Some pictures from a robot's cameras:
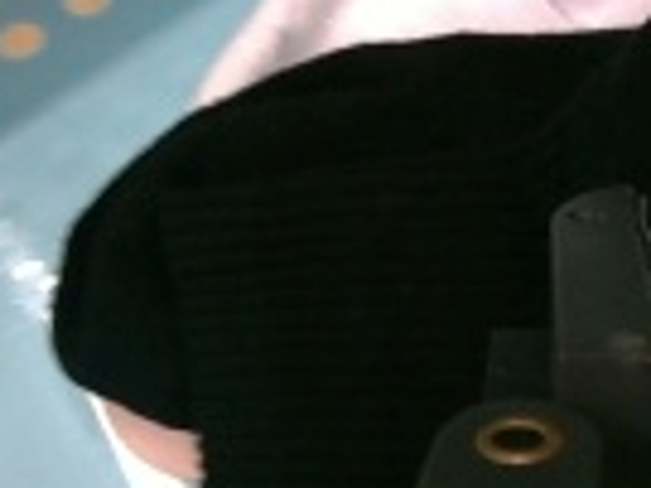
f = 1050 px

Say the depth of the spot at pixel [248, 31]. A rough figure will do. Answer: about 20 cm
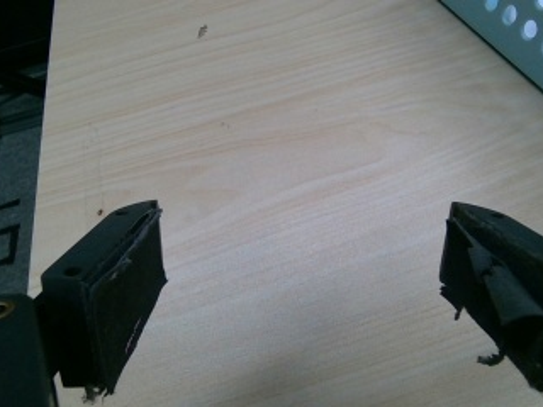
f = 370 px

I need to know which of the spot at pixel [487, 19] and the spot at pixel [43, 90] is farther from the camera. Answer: the spot at pixel [43, 90]
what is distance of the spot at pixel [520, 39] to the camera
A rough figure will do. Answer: about 19 cm
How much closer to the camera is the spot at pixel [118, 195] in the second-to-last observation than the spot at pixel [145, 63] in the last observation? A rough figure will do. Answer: 6 cm
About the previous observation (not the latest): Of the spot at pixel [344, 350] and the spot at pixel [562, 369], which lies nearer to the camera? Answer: the spot at pixel [562, 369]
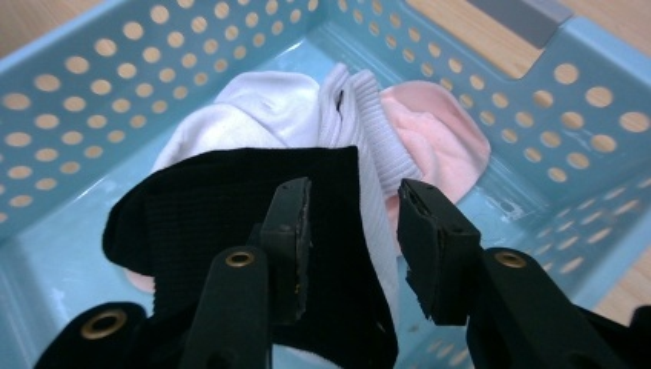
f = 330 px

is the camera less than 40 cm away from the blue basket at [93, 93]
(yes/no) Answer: yes
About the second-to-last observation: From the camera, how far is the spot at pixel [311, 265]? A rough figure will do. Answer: about 16 cm
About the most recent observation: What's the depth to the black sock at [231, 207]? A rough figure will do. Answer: about 16 cm
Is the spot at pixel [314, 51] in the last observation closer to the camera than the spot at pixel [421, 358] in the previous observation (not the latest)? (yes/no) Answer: no
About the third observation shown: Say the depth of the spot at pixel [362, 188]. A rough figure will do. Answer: about 14 cm
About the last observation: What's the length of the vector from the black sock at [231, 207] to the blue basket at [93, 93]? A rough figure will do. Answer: about 9 cm
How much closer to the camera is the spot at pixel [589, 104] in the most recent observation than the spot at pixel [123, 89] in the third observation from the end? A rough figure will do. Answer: 10 cm
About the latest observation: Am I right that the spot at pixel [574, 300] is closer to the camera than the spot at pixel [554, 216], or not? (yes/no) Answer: yes
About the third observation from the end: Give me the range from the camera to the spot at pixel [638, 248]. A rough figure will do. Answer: about 9 cm
